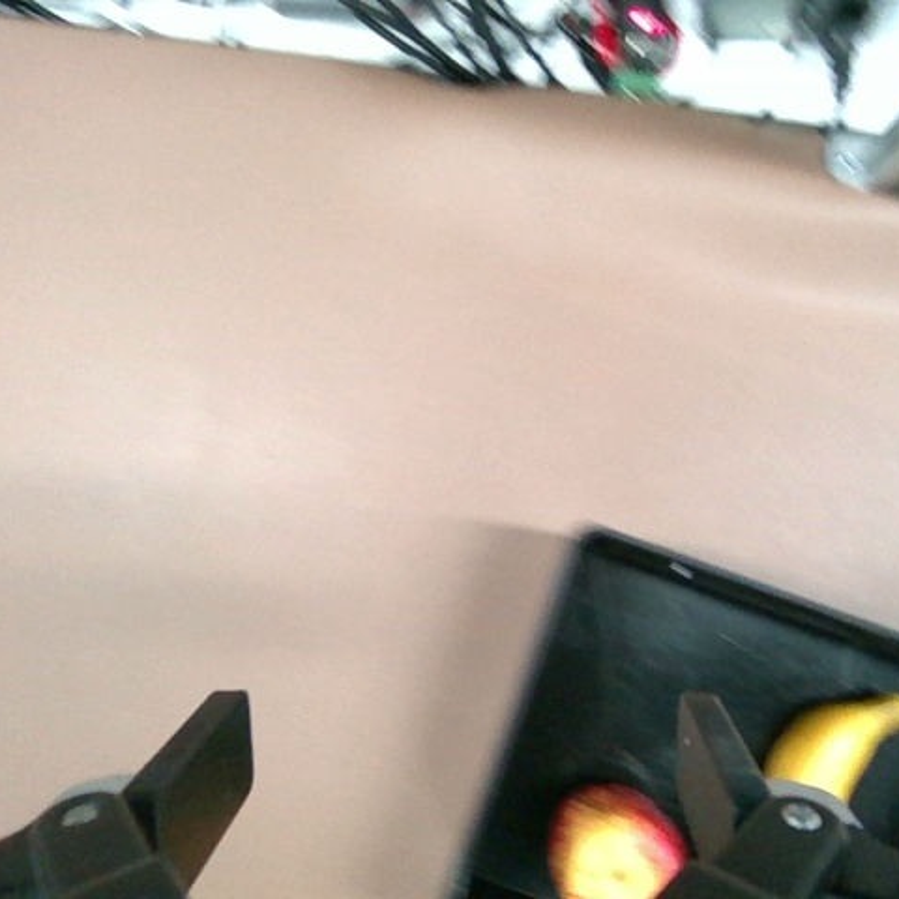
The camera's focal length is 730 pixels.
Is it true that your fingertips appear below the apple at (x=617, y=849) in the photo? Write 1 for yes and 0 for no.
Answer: 0
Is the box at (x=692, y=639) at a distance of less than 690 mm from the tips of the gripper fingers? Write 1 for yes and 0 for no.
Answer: 1
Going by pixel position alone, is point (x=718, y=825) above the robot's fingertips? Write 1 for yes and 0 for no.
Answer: 0
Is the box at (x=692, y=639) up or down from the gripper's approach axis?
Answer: down
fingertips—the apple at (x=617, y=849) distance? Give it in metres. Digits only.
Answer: 0.274
